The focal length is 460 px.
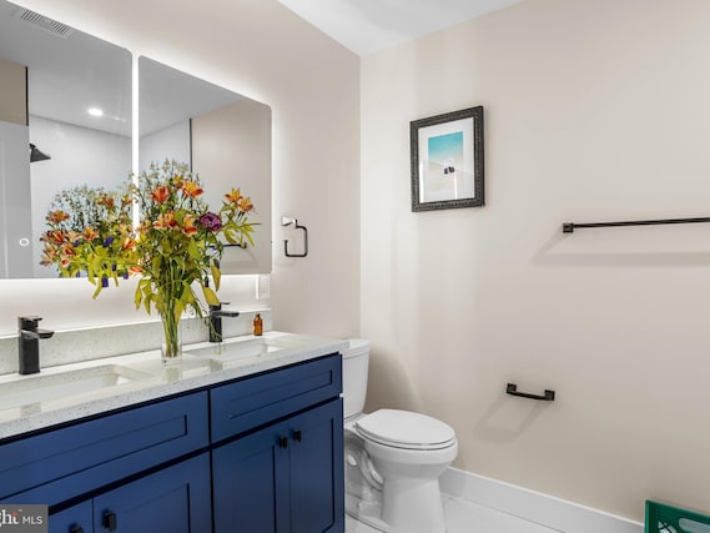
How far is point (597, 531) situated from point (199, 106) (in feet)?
8.10

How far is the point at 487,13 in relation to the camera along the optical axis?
2279mm

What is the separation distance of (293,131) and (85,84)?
959 mm

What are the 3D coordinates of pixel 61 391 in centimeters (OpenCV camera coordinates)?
(-86, 36, 135)

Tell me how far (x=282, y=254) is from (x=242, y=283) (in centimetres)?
27

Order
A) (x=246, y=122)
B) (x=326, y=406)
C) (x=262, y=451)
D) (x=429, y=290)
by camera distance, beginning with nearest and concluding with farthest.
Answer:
1. (x=262, y=451)
2. (x=326, y=406)
3. (x=246, y=122)
4. (x=429, y=290)

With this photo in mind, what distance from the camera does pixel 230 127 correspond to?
2017mm

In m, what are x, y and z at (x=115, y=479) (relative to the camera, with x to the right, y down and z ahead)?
(-0.57, 0.51, 1.11)

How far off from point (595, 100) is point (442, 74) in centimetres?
79

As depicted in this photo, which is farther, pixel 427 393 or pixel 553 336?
pixel 427 393

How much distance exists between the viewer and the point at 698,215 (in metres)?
1.78

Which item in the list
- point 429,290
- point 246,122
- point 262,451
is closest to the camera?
point 262,451

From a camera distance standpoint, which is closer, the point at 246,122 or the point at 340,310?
the point at 246,122

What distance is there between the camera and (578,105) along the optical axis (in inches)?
80.2

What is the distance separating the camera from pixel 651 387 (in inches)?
73.8

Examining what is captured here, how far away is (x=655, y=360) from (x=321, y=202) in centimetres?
170

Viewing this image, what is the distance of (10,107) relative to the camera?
1417 mm

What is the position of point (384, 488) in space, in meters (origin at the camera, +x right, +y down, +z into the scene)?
(0.14, 1.01, 2.09)

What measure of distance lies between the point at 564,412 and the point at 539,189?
3.39ft

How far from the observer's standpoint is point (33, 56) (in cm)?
146

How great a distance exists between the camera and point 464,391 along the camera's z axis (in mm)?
2370

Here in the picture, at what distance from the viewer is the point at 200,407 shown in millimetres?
1289
